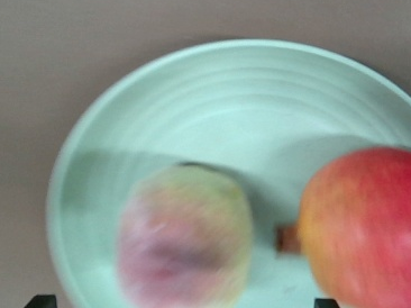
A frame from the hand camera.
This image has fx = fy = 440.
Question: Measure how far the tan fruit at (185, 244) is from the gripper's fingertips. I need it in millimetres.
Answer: Measured from the fingertips, the tan fruit at (185, 244) is 43 mm away.

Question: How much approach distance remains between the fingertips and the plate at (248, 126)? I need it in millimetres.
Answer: The plate at (248, 126) lies ahead of the gripper tips, along the gripper axis, by 79 mm.

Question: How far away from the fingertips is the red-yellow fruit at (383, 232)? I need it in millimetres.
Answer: Measured at the fingertips, my distance to the red-yellow fruit at (383, 232) is 88 mm.

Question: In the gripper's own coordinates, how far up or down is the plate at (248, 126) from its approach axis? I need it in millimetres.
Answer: In the end effector's frame, the plate at (248, 126)'s up/down displacement from the approach line is 63 mm up.

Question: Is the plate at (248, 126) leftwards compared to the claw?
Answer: nope

